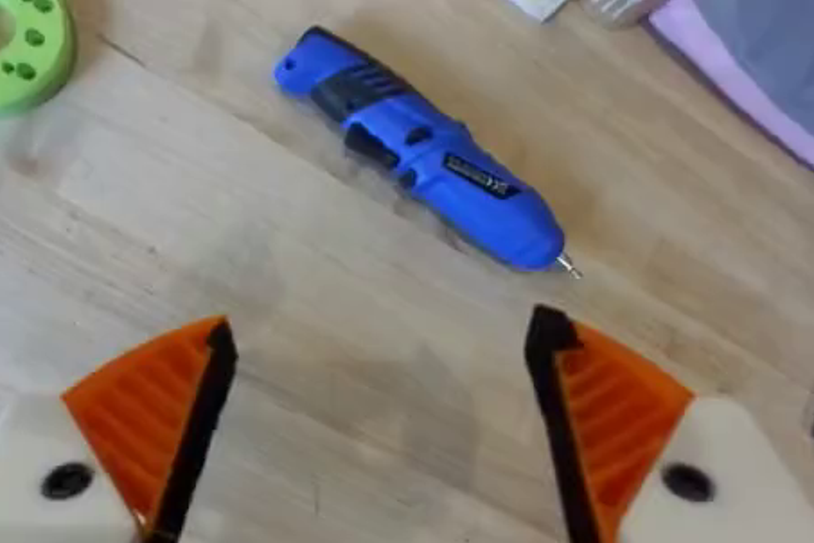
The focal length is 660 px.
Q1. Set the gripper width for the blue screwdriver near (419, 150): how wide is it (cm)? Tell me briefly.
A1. The blue screwdriver near (419, 150) has a width of 5.2 centimetres.

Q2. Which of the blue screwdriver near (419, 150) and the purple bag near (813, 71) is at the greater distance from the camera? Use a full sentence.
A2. Comparing the blue screwdriver near (419, 150) with the purple bag near (813, 71), the object at greater depth is the purple bag.

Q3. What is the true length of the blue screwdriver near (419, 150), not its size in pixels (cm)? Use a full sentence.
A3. The physical length of the blue screwdriver near (419, 150) comes to roughly 23.4 centimetres.

